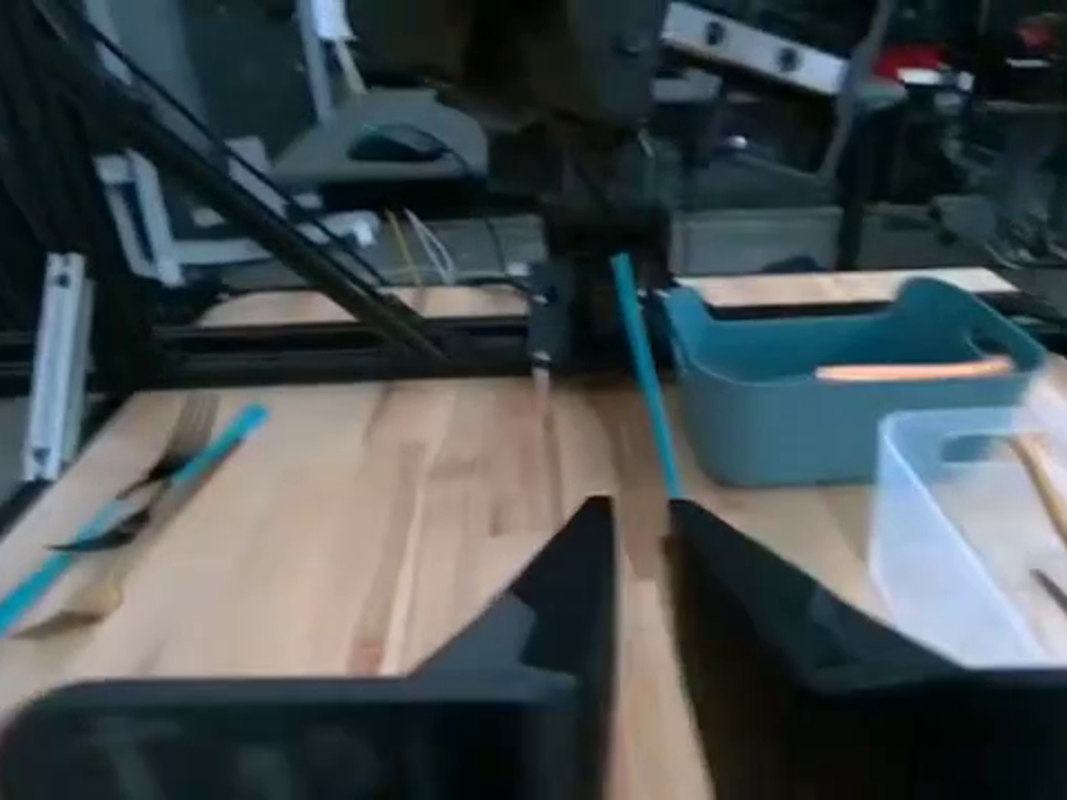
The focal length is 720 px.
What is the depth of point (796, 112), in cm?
19.9
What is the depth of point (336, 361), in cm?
54.5
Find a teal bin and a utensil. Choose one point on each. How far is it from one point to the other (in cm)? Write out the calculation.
Teal bin: pixel (781, 425), depth ≈ 39.6 cm
Utensil: pixel (94, 601), depth ≈ 35.8 cm
Gap in the image plane ≈ 36.5 cm
Depth gap = 39.6 - 35.8 = 3.8 cm
Distance = sqrt(gap in the image plane^2 + depth gap^2) = sqrt(36.5^2 + 3.8^2) = 36.7 cm
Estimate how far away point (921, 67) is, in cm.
210.2
